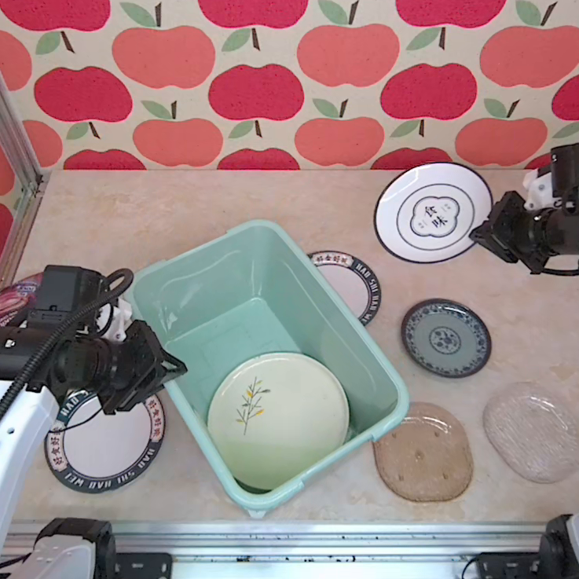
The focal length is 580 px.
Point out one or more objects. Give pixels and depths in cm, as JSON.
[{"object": "clear glass square plate", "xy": [535, 427], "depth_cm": 88.9}, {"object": "small blue patterned plate", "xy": [449, 338], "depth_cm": 98.4}]
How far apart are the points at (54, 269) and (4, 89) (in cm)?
65.8
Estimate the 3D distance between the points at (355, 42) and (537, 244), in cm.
52.4
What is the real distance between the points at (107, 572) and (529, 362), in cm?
71.2
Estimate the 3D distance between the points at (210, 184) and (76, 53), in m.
0.36
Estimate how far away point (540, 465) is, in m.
0.86
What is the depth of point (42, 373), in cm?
49.9
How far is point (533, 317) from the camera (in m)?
1.03
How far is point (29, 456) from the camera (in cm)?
49.0
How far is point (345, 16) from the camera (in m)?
1.01
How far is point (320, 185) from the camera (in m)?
1.23
